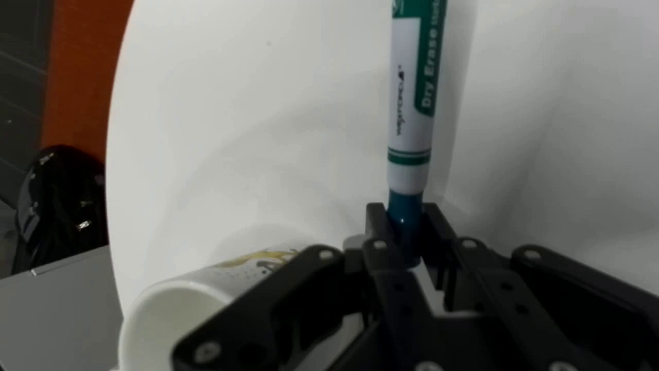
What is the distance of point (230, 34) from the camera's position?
0.214m

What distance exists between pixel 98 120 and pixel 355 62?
4.261ft

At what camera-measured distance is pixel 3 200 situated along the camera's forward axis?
195.1 centimetres

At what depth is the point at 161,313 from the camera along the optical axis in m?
0.159

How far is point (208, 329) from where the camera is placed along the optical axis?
0.293ft

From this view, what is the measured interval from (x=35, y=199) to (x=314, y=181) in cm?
142.8

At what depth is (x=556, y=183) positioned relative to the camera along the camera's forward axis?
162 millimetres

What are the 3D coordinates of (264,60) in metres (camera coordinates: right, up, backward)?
(-0.038, 0.070, -0.208)

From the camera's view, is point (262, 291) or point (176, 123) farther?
point (176, 123)

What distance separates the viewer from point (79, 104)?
1.235 metres

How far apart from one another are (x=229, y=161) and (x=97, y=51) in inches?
46.94

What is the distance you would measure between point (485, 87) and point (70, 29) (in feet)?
4.596

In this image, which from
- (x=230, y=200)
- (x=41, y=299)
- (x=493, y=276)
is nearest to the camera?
(x=493, y=276)

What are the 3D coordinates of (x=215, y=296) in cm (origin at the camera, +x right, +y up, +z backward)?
(-4.5, -4.2, -14.5)

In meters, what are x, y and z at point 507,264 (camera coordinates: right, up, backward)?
(0.058, -0.025, -0.125)

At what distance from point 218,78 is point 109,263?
109.4cm

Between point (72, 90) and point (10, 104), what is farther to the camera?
point (10, 104)

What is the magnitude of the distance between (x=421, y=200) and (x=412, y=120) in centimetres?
3.5

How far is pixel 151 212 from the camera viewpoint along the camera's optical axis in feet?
0.856

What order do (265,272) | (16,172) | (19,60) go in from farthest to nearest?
(16,172), (19,60), (265,272)

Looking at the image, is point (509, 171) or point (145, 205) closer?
point (509, 171)

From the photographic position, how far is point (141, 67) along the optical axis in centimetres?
24.4

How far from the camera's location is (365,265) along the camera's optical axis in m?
0.116
